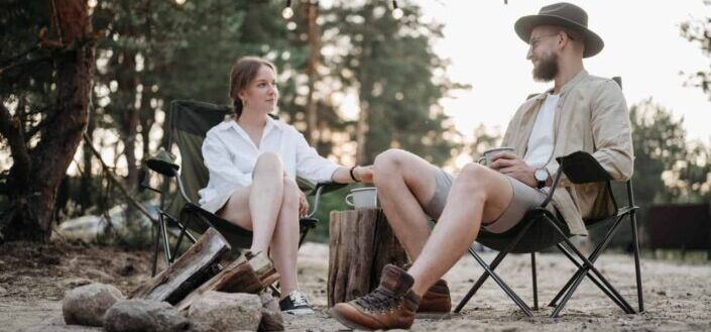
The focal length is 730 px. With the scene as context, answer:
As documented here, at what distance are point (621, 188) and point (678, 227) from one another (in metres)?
2.16

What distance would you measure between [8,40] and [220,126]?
281 centimetres

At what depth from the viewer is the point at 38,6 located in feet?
22.3

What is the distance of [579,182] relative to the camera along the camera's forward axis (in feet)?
8.86

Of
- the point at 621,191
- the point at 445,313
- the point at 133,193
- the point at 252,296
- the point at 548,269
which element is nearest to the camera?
the point at 252,296

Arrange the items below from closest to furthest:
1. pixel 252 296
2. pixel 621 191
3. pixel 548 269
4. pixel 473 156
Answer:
pixel 252 296, pixel 548 269, pixel 621 191, pixel 473 156

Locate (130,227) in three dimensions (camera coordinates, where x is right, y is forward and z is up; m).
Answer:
(-1.98, 6.46, -0.54)

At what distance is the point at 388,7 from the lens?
61.6ft

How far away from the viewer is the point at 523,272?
755 cm

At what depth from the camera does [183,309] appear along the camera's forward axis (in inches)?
100

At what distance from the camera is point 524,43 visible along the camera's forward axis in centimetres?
343

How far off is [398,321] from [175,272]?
884mm

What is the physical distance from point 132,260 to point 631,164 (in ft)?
13.0

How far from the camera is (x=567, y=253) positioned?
129 inches

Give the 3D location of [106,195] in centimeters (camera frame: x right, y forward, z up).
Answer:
(-207, 608, -24)

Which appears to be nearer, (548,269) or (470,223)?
(470,223)

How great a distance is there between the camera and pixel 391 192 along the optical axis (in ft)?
9.25

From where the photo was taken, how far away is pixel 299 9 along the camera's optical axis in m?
18.1

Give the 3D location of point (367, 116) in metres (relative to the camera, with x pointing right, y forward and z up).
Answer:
(0.36, 21.66, 1.46)

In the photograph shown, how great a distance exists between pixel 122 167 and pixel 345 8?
14.6 meters

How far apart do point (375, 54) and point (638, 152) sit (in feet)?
25.1

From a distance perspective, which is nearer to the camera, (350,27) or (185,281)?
(185,281)

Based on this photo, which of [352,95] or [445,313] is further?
[352,95]
